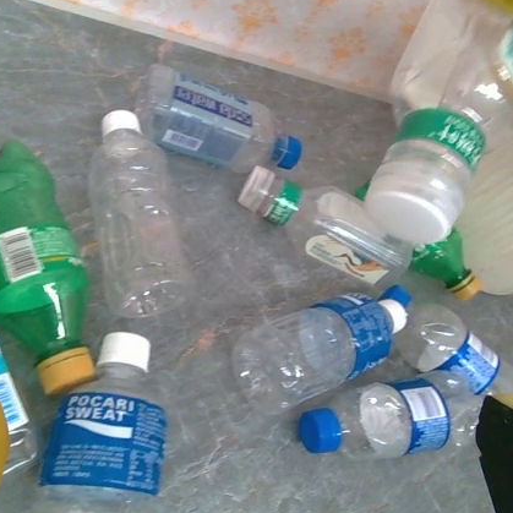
If the white cap at (120, 123) is pushed straight away from the green leaf-print label at (452, 134), which way does the white cap at (120, 123) slide in the image, right or left? -> Left
Does the green leaf-print label at (452, 134) lie within pixel columns 0 to width / 2? -> No
With pixel rows counted downward from the top edge, which has the smaller row number, the green leaf-print label at (452, 134) or the yellow cap at (66, 371)? -> The green leaf-print label
If the camera were level and pointing due south, would the yellow cap at (66, 371) be toward the west or east? -> East
